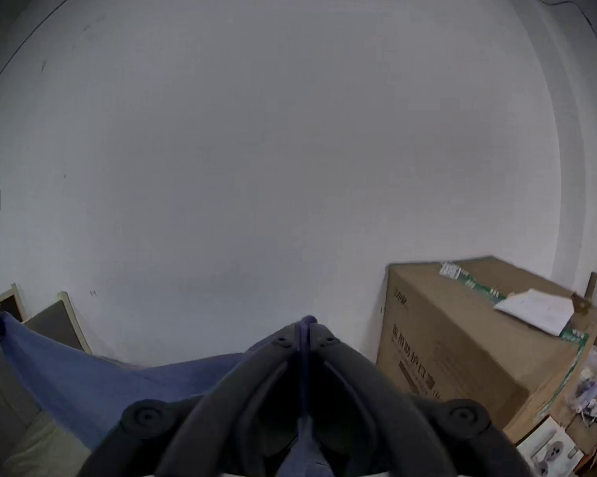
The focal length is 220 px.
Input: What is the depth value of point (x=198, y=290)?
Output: 0.698 meters
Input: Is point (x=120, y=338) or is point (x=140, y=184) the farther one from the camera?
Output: point (x=120, y=338)
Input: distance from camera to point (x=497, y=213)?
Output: 0.664 meters
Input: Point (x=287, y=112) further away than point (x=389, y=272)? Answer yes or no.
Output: no
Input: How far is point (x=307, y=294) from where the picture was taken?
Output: 0.720 meters
